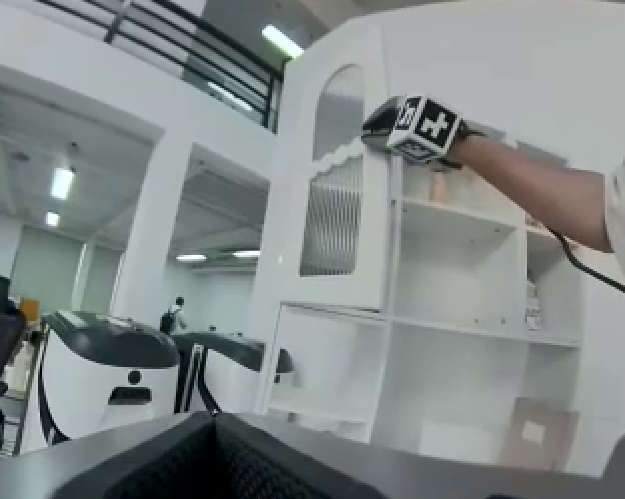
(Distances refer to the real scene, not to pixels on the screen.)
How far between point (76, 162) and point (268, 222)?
2.224 meters

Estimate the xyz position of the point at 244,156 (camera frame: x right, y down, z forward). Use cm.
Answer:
(-51.3, -75.1, 233.5)

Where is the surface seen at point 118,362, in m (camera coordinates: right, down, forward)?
(-0.635, 0.393, 0.834)

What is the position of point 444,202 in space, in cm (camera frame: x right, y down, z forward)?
(40.1, -14.0, 94.2)

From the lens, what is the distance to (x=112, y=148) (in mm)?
2413

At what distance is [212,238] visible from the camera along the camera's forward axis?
4.703m

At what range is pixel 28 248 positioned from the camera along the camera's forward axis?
3.616 meters

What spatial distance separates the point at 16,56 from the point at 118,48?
27.18 inches

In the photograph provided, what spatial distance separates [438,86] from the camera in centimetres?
170.7

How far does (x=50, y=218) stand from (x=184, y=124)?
3.845 meters

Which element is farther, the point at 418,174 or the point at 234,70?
the point at 234,70

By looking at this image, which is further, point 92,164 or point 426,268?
point 92,164

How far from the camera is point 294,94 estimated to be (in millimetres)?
2654

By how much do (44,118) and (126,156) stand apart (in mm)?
885

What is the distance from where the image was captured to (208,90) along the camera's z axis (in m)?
2.479

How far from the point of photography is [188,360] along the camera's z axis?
4.743 feet

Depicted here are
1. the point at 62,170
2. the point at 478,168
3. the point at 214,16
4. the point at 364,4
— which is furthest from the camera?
the point at 364,4

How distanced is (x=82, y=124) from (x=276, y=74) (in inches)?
77.05

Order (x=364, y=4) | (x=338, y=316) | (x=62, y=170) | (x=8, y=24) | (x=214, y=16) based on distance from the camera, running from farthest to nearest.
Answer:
1. (x=364, y=4)
2. (x=214, y=16)
3. (x=62, y=170)
4. (x=8, y=24)
5. (x=338, y=316)

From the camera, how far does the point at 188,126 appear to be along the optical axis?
1.965 m

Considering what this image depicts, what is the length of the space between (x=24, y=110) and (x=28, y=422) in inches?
102.37

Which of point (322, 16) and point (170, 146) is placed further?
point (322, 16)

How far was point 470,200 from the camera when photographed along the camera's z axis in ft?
3.779
